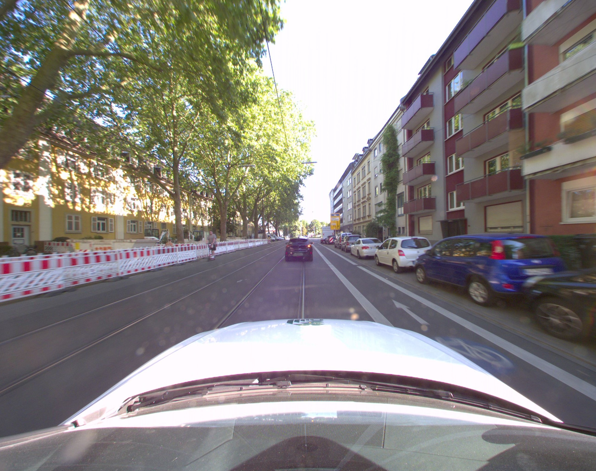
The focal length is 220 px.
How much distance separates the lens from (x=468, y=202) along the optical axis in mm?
14733

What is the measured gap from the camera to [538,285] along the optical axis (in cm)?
405

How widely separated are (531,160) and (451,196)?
8.64 m

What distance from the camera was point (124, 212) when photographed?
27.5 meters

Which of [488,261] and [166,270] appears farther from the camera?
[166,270]

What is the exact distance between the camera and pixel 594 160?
705 centimetres

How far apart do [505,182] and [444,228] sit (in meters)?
6.85

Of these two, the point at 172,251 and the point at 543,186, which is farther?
the point at 172,251

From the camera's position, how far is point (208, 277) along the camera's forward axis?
825 cm

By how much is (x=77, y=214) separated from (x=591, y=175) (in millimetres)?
35190

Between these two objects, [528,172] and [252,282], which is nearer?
[252,282]

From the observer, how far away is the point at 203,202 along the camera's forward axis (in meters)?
50.0

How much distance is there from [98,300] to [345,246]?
17.6m

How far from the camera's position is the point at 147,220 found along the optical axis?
103ft

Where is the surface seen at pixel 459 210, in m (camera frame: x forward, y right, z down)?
(16.01, 11.26, -1.67)

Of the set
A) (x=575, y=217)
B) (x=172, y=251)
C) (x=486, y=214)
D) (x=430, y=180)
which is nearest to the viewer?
(x=575, y=217)

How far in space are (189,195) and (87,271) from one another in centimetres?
3741

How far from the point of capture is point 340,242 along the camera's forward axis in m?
24.5

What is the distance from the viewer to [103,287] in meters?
7.04

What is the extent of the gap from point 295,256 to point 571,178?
1208 cm

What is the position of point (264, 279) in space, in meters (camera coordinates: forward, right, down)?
(7.69, -1.29, 1.55)

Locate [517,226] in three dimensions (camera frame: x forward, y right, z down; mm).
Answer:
(11503, 11094, -381)

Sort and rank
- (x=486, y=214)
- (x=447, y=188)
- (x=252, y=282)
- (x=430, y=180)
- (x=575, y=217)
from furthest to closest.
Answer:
(x=430, y=180) → (x=447, y=188) → (x=486, y=214) → (x=575, y=217) → (x=252, y=282)
